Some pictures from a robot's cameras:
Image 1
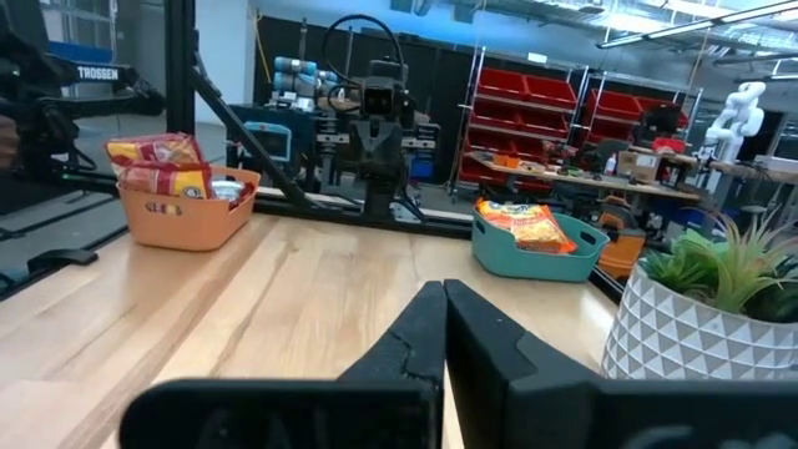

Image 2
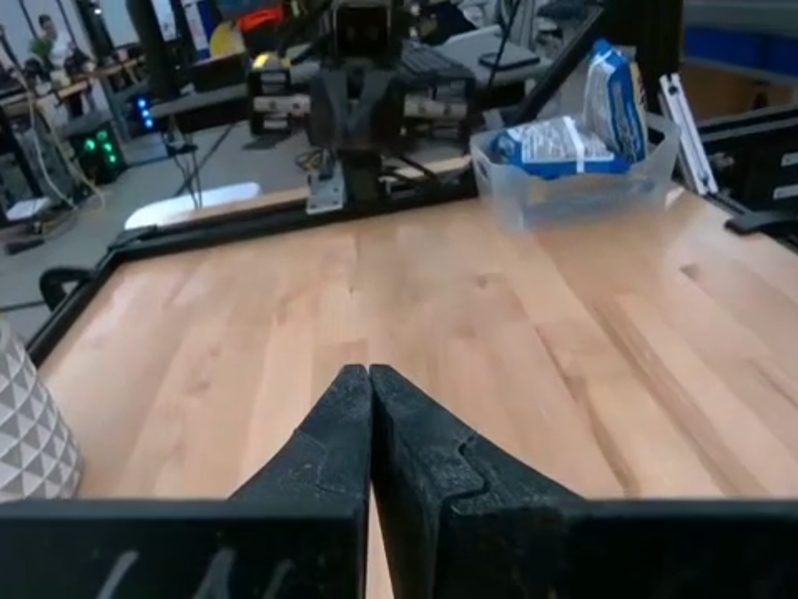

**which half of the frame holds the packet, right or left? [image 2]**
right

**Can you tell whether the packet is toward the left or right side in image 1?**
left

